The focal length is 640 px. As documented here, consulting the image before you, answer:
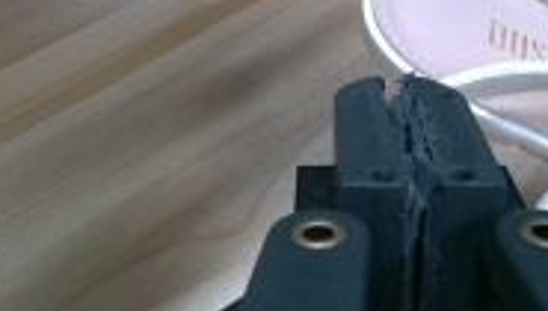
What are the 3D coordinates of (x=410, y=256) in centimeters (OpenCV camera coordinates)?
(1.8, 1.3, 8.2)

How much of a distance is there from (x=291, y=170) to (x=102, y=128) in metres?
0.061

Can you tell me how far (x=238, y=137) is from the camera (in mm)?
207

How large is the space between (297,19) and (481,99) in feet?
0.370

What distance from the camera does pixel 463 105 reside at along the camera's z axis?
9.8 cm

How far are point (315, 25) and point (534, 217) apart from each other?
176 millimetres

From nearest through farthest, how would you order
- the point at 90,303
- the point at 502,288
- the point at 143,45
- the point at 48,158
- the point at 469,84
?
the point at 502,288 < the point at 469,84 < the point at 90,303 < the point at 48,158 < the point at 143,45

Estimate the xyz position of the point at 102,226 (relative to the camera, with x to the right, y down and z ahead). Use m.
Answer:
(-0.048, 0.020, 0.188)

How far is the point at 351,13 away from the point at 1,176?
134mm

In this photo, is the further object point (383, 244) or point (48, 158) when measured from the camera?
point (48, 158)

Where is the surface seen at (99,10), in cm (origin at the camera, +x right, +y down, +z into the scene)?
(-6.3, -5.3, 23.3)

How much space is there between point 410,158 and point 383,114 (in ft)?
0.041

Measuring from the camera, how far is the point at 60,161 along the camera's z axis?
0.200 m

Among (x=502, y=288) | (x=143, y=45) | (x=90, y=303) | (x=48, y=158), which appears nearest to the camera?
(x=502, y=288)

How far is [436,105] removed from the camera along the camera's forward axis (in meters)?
0.099

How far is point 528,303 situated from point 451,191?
0.019m

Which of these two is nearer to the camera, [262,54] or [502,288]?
[502,288]

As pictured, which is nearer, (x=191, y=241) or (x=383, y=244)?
(x=383, y=244)

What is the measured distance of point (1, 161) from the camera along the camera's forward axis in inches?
7.83

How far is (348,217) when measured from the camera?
76mm

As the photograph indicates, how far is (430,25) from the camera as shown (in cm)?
15.6

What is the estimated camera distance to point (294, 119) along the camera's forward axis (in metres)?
0.213

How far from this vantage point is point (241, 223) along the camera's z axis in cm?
19.0
